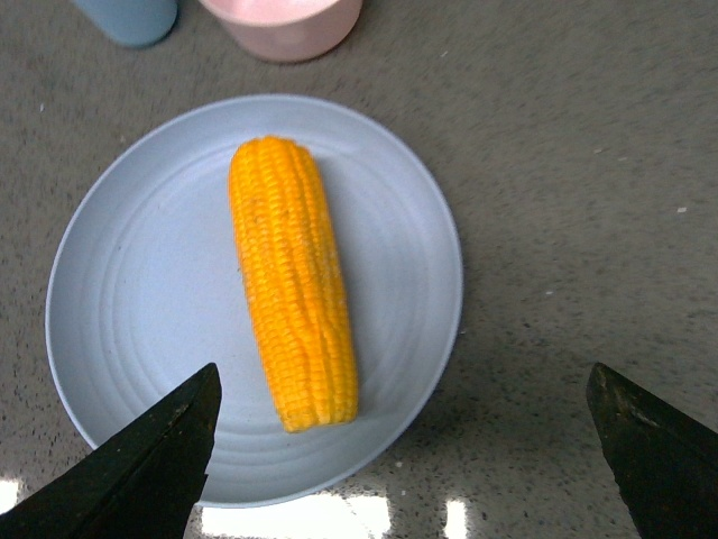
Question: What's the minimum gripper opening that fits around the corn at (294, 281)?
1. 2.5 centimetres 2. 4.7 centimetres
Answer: 2.

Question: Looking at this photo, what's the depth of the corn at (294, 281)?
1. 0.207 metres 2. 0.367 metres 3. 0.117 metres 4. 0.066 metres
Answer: 1.

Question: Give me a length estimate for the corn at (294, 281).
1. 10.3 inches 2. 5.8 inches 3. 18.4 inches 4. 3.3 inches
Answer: 2.

